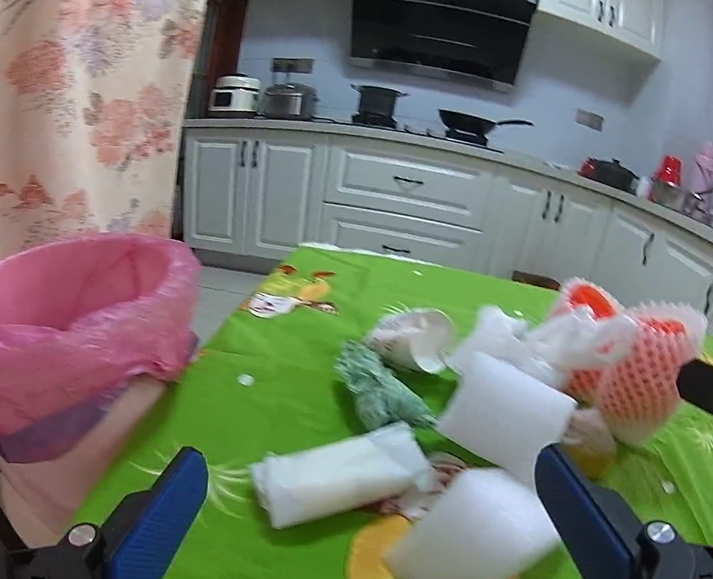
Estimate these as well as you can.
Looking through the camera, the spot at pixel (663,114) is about 1.4 metres away.
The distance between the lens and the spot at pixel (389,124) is 1.9 metres.
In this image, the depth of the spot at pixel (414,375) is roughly 0.3 metres.
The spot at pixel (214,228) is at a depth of 2.0 metres.
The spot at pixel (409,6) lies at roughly 1.7 metres from the camera.
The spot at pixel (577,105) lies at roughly 1.9 metres from the camera.
